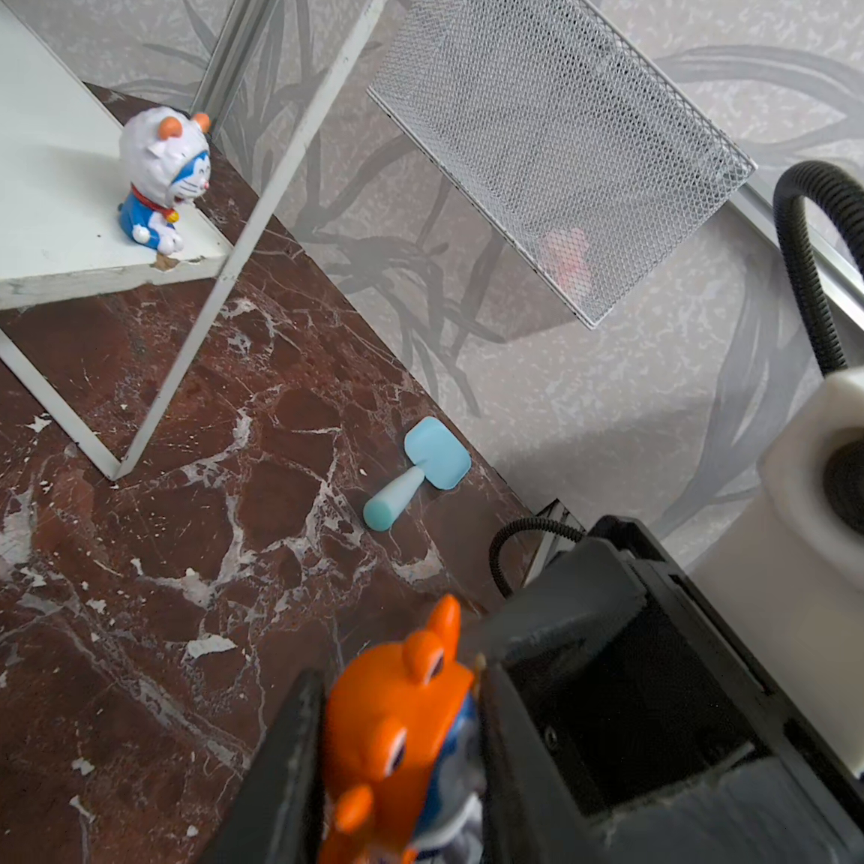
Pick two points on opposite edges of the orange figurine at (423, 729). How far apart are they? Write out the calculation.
Physical size ≈ 2.4 cm
Edges: (324, 729), (478, 729)
Size in pixels = 478 − 324 = 154 px
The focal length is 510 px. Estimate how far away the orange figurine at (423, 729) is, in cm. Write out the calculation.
Depth = focal length × physical size / size in pixels = 510 × 2.4 / 154 = 7.9 cm
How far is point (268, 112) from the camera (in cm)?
72.7
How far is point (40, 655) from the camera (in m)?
0.23
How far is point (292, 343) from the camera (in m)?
0.51
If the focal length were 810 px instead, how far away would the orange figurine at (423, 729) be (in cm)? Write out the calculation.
Depth = focal length × physical size / size in pixels = 810 × 2.4 / 154 = 12.6 cm
